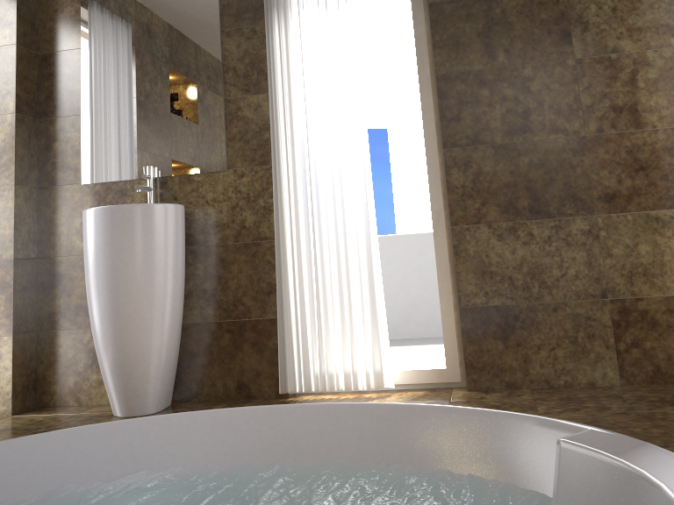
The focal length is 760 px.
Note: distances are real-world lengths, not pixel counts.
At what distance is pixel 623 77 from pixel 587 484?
7.54 ft

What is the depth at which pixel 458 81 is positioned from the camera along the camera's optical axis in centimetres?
348

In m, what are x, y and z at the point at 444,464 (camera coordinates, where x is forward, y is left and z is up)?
(1.99, -0.26, -0.51)

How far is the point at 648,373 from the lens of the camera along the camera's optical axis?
335cm

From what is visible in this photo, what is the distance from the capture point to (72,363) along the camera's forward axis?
3834mm

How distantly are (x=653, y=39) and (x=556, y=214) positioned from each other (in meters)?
0.90

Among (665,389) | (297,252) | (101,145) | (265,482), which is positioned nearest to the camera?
(265,482)

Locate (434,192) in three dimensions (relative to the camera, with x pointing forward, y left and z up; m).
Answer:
(3.61, -0.46, 0.29)

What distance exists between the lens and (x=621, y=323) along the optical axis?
132 inches

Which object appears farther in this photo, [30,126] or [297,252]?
[30,126]

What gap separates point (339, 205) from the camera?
141 inches

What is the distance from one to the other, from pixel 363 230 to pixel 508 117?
0.84 meters

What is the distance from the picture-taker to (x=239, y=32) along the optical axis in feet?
12.1

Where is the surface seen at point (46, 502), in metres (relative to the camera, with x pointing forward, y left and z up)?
(1.89, 0.67, -0.57)

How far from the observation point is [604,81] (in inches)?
132

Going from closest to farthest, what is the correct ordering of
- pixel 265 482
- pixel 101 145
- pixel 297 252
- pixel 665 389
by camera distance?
1. pixel 265 482
2. pixel 665 389
3. pixel 297 252
4. pixel 101 145

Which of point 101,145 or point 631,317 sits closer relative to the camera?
point 631,317

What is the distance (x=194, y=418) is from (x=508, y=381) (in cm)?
167

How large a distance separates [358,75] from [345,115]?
20cm

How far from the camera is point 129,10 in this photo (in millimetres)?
3782

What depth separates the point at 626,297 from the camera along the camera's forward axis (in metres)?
3.36

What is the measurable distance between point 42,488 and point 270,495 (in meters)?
0.59

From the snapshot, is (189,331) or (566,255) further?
(189,331)
